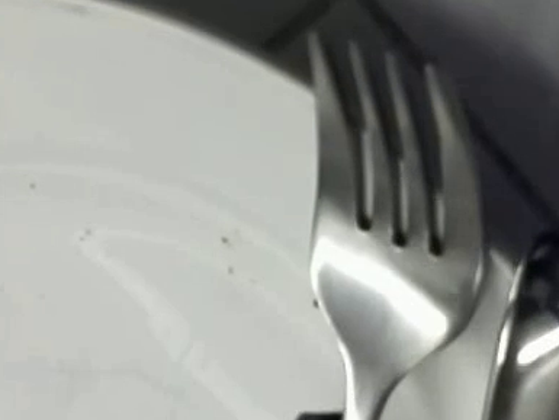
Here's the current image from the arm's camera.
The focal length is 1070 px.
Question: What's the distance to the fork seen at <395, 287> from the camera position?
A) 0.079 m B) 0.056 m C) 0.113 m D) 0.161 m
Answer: D

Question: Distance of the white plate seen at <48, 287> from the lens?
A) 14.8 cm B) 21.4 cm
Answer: B

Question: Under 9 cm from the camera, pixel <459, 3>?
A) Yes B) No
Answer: B

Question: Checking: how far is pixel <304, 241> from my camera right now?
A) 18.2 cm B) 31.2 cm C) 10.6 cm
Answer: A

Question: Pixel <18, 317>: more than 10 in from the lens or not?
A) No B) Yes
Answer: A

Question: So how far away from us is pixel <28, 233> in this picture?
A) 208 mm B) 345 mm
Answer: A

